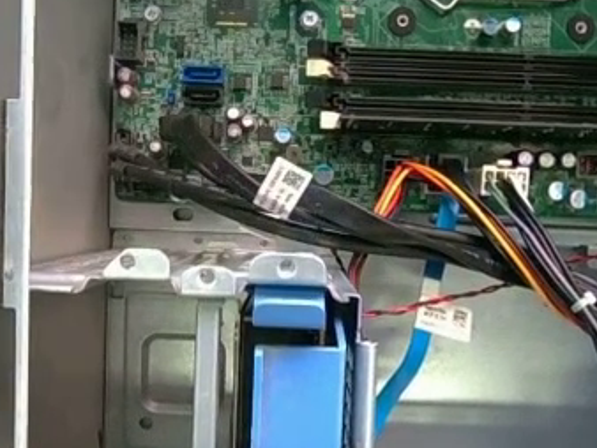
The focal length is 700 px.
what is distance of point (385, 200) to the camera
No need to be exact. Tell me briefly.
=> Somewhere near 26 cm.
what is distance of point (244, 418) to the camera
No need to be exact. Tell me briefly.
=> Somewhere near 16 cm.
what is distance of point (345, 44) to the camera
No need to be exact. Tell me briefly.
=> Somewhere near 29 cm.
what is distance of point (198, 447) to the camera
No need to be exact. Tell me briefly.
=> Somewhere near 16 cm.
what is distance of point (207, 219) to the camera
No need to be exact. Tell me briefly.
=> Somewhere near 31 cm.
